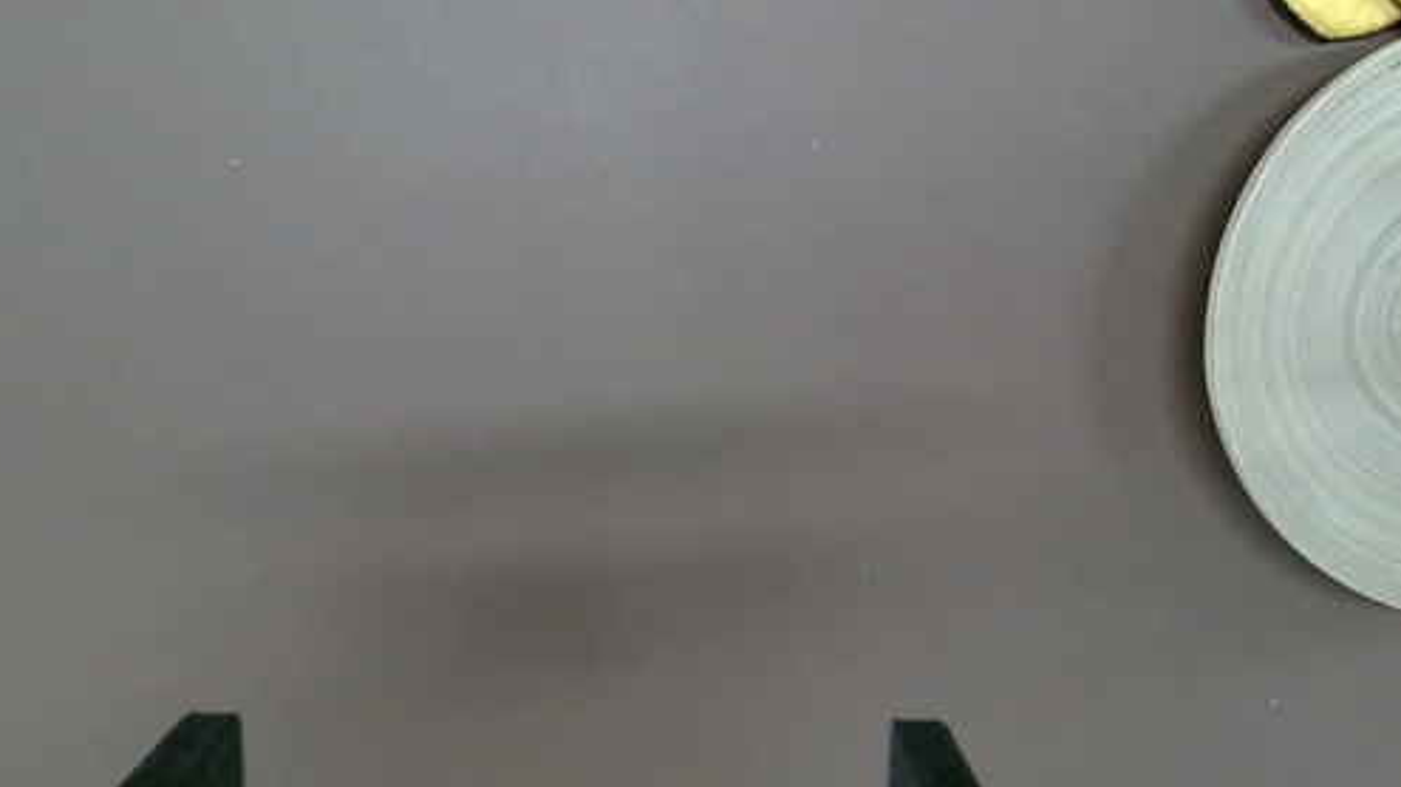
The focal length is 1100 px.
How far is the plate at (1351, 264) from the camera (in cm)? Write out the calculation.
Actual size ≈ 26.8 cm
Edges: (1371, 55), (1371, 595)
Apparent size = 595 - 55 = 540 px
Distance = focal length · actual size / apparent size = 1100 · 26.8 / 540 = 54.6 cm
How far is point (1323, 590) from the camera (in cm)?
57.3
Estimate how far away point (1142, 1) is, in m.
0.54
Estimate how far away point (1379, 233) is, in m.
0.54
